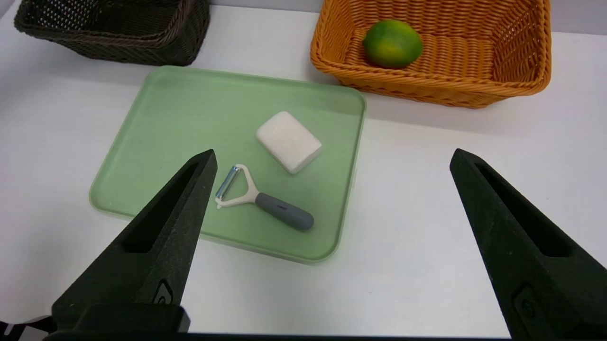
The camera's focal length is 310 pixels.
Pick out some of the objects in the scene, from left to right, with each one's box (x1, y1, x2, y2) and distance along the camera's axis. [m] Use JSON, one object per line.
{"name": "dark brown wicker basket", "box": [15, 0, 210, 66], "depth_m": 0.573}
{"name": "green tray", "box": [90, 66, 366, 262], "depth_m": 0.507}
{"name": "gray handled peeler", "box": [215, 164, 314, 231], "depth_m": 0.398}
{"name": "white block", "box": [256, 111, 322, 174], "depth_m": 0.434}
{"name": "orange wicker basket", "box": [311, 0, 551, 108], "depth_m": 0.474}
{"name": "green citrus fruit", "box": [362, 19, 423, 68], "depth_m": 0.425}

